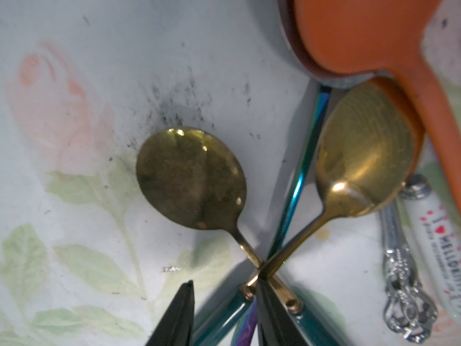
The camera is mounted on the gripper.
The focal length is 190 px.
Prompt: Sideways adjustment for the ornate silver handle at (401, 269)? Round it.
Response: right: 9 cm

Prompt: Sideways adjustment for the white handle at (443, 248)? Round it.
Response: right: 10 cm

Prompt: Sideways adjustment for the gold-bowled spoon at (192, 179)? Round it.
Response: left: 1 cm

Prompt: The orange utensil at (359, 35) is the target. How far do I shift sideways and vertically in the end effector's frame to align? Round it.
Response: right: 4 cm, up: 10 cm

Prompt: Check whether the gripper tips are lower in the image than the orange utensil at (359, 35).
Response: yes

